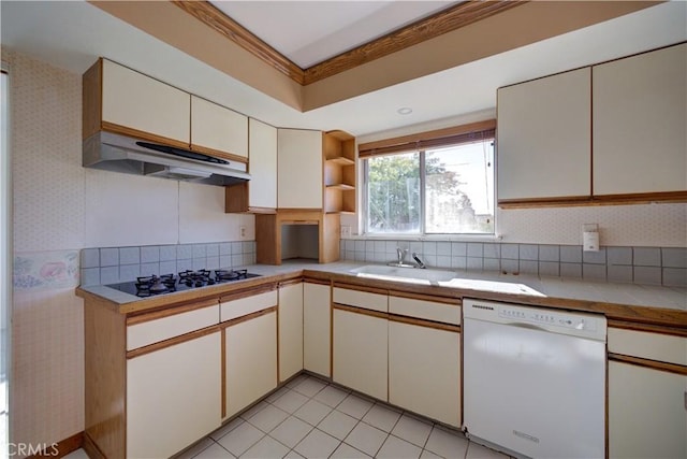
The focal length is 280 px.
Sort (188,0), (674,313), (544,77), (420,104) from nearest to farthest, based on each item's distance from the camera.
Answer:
1. (674,313)
2. (188,0)
3. (544,77)
4. (420,104)

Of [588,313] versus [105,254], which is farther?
[105,254]

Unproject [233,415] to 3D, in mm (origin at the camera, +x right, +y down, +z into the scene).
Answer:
(-703, 1186, 1762)

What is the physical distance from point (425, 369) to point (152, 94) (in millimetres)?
2368

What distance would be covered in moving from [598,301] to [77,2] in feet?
8.49

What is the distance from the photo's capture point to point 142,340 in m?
1.34

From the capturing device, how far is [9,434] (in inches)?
55.1

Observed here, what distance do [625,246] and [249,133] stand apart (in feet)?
8.97

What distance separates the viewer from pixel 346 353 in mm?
2086

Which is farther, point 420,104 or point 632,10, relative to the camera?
point 420,104

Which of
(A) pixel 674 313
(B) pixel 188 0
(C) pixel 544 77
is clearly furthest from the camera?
(C) pixel 544 77

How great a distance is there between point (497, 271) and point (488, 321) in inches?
27.8

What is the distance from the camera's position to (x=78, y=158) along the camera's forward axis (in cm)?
162

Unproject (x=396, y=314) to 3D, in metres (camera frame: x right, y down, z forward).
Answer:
(0.36, 0.57, 1.85)

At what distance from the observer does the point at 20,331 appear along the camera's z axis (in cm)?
142

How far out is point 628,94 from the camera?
145cm

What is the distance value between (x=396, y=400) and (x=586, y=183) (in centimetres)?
177

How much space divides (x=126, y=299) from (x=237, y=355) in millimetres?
753

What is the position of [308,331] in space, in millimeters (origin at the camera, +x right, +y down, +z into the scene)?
(-287, 840, 2271)

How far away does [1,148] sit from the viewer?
1.44 metres

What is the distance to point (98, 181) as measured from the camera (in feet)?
5.58

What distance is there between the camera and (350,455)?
1.54 m

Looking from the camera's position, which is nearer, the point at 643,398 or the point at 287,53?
the point at 643,398
